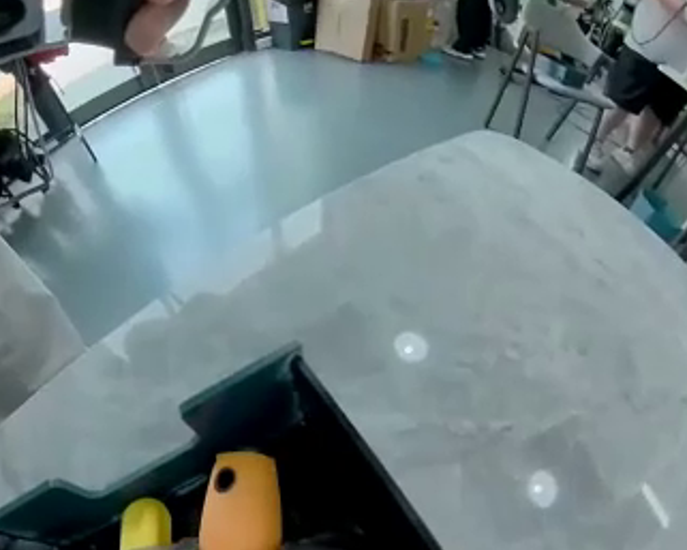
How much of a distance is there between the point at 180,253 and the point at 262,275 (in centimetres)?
120.2

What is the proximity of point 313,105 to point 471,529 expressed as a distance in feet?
7.819

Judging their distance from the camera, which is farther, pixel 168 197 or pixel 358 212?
pixel 168 197

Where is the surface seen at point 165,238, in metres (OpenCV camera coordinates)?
(-0.735, -0.195, 1.271)

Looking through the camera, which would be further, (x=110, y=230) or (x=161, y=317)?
(x=110, y=230)

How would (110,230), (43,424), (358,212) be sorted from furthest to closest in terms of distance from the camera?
1. (110,230)
2. (358,212)
3. (43,424)

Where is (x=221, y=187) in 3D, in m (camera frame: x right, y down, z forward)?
(-0.550, -0.441, 1.503)

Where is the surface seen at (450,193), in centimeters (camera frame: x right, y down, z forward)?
(7.5, -5.8, 24.0)

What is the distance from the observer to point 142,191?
147.0cm

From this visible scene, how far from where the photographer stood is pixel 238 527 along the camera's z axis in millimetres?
76

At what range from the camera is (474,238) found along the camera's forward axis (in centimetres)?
21.5

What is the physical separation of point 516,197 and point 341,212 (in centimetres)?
13.3

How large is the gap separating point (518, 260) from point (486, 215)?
38 millimetres

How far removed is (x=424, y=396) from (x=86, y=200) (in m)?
1.925

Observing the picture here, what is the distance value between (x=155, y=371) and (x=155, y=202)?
5.106 ft

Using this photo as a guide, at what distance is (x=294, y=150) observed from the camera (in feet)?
5.699

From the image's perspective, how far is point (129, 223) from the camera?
4.328 feet

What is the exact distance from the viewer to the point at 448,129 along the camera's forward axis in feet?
7.062

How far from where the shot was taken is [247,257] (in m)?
0.195

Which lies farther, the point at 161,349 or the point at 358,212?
the point at 358,212

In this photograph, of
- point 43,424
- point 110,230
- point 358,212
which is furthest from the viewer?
point 110,230

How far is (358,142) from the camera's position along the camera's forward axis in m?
1.872

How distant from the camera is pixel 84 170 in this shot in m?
1.594
